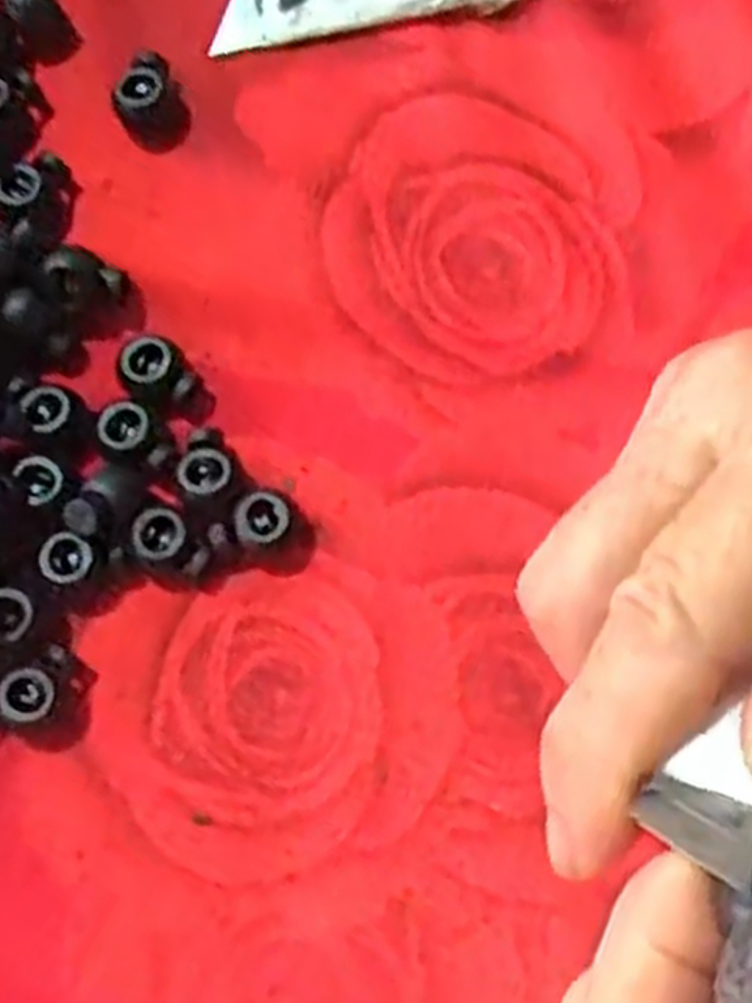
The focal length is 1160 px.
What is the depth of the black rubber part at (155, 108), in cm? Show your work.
Endpoints: (130, 62), (178, 146)
True size: about 2.3 cm
Size in the image = sqrt((178 - 130)^2 + (146 - 62)^2) = 97 px
Distance from the camera = focal length * true size / size in the image = 1160 * 2.3 / 97 = 27.5 cm
